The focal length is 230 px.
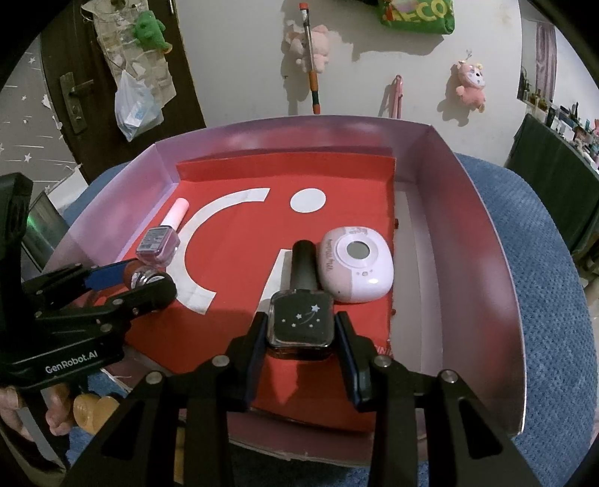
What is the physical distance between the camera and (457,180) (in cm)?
11.4

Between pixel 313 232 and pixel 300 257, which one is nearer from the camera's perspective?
pixel 300 257

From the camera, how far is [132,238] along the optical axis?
0.689ft

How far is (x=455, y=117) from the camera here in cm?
78.6

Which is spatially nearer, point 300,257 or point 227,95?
point 300,257

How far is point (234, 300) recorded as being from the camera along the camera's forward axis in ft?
0.498

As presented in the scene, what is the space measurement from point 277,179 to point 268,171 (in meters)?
0.013

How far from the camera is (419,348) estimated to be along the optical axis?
0.115m

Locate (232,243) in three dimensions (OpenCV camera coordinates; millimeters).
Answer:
(-56, -14, 185)

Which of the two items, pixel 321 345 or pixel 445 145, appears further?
pixel 445 145

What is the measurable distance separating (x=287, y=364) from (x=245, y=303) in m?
0.052

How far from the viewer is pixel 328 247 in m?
0.136

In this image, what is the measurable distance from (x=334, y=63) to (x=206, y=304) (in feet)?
3.695

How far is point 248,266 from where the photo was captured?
0.552ft

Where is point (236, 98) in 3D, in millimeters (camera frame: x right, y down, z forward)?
(-341, -871, 982)

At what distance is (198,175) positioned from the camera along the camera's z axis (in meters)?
0.246

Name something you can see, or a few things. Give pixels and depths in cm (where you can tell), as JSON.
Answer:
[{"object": "box", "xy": [486, 240], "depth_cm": 8.2}, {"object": "plastic bag", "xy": [134, 101], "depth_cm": 52.6}, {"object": "blue textured cushion", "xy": [543, 262]}]

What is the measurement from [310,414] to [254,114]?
51.86 inches
